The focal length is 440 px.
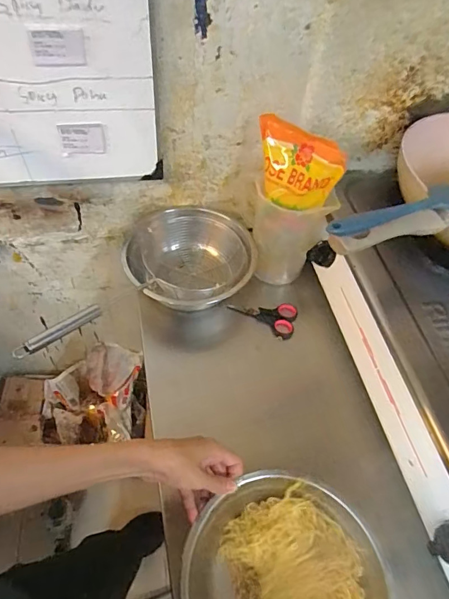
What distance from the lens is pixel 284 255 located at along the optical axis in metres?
0.736

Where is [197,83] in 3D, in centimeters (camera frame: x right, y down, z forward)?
(-3.9, -30.3, 61.2)

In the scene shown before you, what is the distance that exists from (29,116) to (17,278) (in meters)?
0.356

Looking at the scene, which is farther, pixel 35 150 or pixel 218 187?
pixel 218 187

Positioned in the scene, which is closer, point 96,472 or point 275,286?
point 96,472

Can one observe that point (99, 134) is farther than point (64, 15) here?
Yes

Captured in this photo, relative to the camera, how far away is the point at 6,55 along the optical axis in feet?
1.665

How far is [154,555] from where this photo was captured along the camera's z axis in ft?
3.697

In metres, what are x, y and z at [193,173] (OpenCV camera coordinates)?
(-0.052, -0.210, 0.724)

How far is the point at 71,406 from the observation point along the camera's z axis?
1.060 metres

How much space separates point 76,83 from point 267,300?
0.456 m

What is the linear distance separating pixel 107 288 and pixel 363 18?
25.01 inches

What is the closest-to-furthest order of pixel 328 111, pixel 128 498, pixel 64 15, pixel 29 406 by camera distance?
1. pixel 64 15
2. pixel 328 111
3. pixel 29 406
4. pixel 128 498

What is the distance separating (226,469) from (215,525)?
77 millimetres

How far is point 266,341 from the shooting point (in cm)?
80.8

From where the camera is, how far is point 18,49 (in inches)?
19.94

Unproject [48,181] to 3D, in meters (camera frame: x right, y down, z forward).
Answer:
(-0.275, -0.184, 0.663)

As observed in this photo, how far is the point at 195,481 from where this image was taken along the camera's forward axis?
447 millimetres

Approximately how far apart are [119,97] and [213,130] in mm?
150

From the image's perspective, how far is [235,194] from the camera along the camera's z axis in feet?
2.535

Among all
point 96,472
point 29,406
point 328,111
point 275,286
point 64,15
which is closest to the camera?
point 96,472

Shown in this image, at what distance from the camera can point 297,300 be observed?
0.785m

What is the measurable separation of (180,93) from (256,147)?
15.2cm
